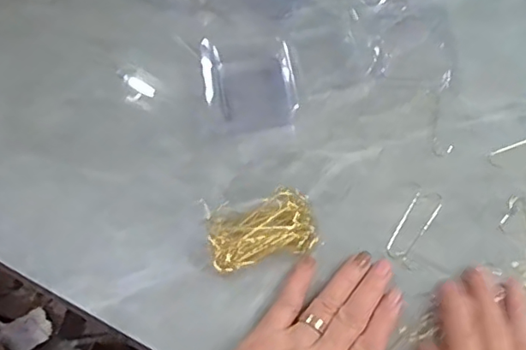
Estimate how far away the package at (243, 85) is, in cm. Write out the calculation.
Opposite edges: (203, 85), (295, 85)
True size ~ 7.4 cm
Apparent size = 295 - 203 = 92 px
Focal length ~ 560 px
Depth = focal length * true size / apparent size = 560 * 7.4 / 92 = 45.0 cm
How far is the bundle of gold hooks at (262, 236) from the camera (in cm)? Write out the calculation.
Opposite edges: (208, 243), (313, 215)
True size ~ 7.6 cm
Apparent size = sqrt((313 - 208)**2 + (243 - 215)**2) = 109 px
Depth = focal length * true size / apparent size = 560 * 7.6 / 109 = 39.0 cm
